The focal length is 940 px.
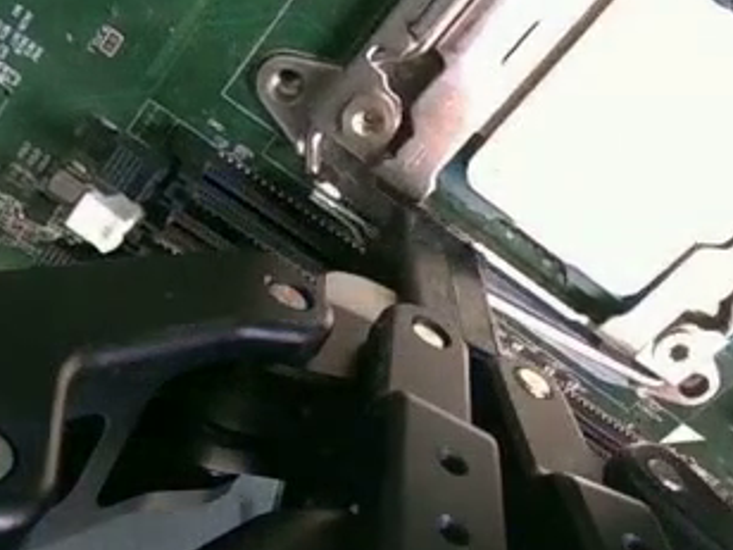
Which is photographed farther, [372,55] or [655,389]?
[655,389]

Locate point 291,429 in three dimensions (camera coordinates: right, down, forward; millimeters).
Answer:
(-9, 18, 111)

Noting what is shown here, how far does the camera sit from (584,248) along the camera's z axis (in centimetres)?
15.6

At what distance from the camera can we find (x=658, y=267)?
0.523 ft

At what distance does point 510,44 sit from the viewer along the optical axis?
0.140 meters

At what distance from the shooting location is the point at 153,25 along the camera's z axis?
0.146 metres

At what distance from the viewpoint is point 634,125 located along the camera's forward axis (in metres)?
0.146

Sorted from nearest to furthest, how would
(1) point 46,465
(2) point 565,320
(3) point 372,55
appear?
(1) point 46,465 < (3) point 372,55 < (2) point 565,320

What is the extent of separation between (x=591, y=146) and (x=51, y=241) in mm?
93

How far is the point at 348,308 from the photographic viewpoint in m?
0.127

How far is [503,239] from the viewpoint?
162 millimetres

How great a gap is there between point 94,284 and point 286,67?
0.215 feet

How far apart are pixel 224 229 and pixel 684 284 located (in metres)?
0.079

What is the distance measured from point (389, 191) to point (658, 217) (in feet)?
0.144

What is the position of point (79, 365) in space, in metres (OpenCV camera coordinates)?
(-0.026, 0.008, 0.085)

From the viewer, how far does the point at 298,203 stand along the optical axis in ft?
0.530

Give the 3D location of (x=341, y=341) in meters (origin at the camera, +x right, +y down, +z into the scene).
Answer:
(-0.003, 0.008, 0.119)

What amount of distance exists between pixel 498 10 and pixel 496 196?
29mm

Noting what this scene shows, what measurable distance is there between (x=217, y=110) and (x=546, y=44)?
0.052 metres

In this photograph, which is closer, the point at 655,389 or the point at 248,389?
the point at 248,389

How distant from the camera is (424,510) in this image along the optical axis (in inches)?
3.25

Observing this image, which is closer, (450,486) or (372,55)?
(450,486)

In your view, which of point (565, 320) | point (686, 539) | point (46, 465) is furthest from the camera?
point (565, 320)
